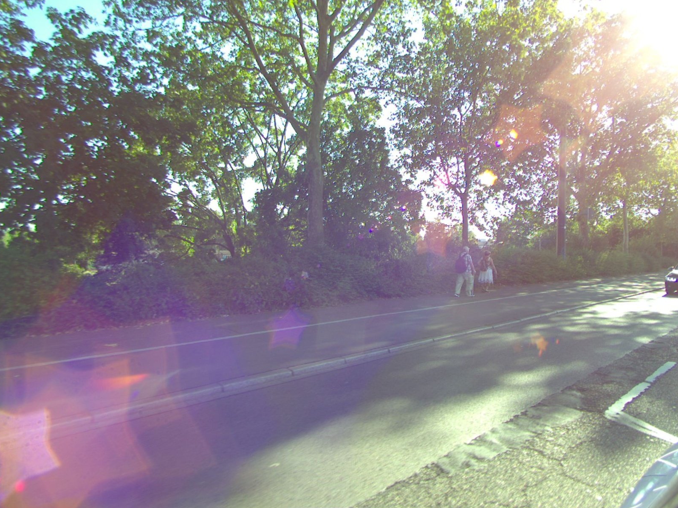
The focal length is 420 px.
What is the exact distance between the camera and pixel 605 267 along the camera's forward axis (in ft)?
88.2

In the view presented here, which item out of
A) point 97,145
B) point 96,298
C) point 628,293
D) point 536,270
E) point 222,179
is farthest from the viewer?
point 222,179

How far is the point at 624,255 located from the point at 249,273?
30.3 meters

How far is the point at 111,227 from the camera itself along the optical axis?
10.3 meters

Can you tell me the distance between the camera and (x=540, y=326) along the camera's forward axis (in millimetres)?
8934

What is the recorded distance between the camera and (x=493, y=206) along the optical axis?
20.1 m

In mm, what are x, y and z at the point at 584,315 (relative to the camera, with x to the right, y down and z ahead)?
(6065, 1456, 10537)

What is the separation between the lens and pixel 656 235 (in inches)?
1588

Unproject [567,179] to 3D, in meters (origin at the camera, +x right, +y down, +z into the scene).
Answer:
(15.44, -4.85, 28.71)

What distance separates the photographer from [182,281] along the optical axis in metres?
9.10

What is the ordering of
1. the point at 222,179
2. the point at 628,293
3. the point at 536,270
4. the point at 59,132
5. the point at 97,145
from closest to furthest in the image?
the point at 59,132 < the point at 97,145 < the point at 628,293 < the point at 536,270 < the point at 222,179

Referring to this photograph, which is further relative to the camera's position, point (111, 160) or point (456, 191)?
point (456, 191)

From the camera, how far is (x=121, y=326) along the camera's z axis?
7679mm

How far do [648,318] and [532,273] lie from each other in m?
10.1

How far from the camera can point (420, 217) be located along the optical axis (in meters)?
20.2

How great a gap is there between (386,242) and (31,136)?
10.6m

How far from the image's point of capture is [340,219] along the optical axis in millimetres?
13533

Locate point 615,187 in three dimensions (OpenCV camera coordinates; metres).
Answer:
(20.62, -4.76, 31.72)

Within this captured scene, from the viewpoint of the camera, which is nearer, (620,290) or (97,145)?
(97,145)

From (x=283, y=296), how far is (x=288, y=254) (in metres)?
1.57

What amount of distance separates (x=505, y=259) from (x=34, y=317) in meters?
16.2

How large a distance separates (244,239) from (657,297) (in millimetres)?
15325

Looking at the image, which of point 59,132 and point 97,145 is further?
point 97,145
